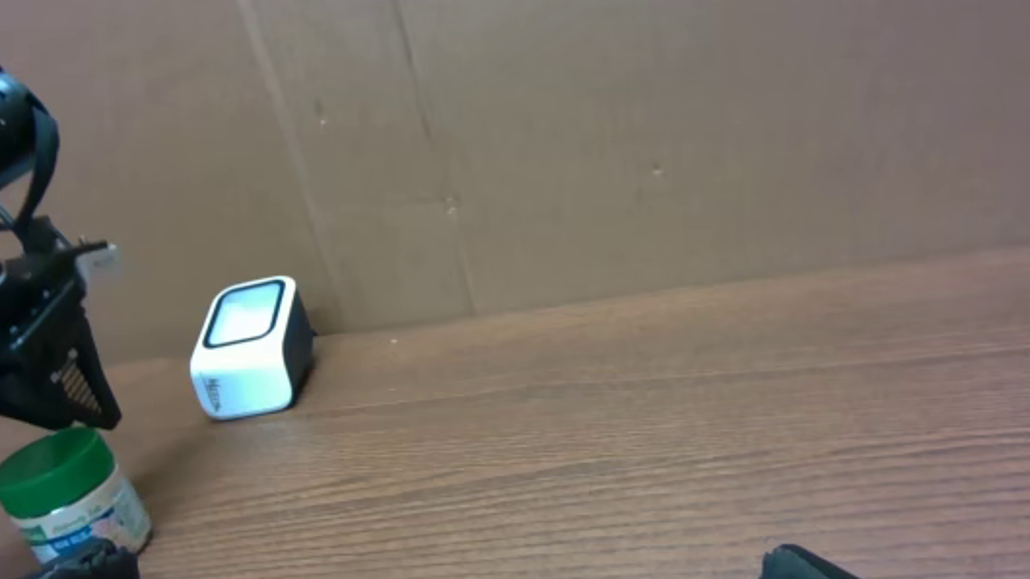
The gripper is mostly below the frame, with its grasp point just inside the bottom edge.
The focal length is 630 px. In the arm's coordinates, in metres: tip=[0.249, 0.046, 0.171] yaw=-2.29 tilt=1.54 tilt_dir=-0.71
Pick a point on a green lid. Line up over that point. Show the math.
Green lid: pixel (61, 465)
Spot straight below the gripper: below the image
Error right in the image ≈ -0.272 m
Error up in the image ≈ 0.233 m
Image right, in the arm's axes = (cos(yaw), sin(yaw)) = (cos(-2.29), sin(-2.29)) = (-0.659, -0.752)
Image up, in the arm's axes = (-sin(yaw), cos(yaw)) = (0.752, -0.659)
Move = error right × image right + error up × image up = -0.272 × (-0.659, -0.752) + 0.233 × (0.752, -0.659) = (0.354, 0.051) m
Goal = tip + move = (0.249, 0.046) + (0.354, 0.051) = (0.603, 0.097) m
Distance to move = √(0.354² + 0.051²) = 0.358 m
Lined up before moving (within 0.02 m)? 0.358 ≥ 0.02, so no
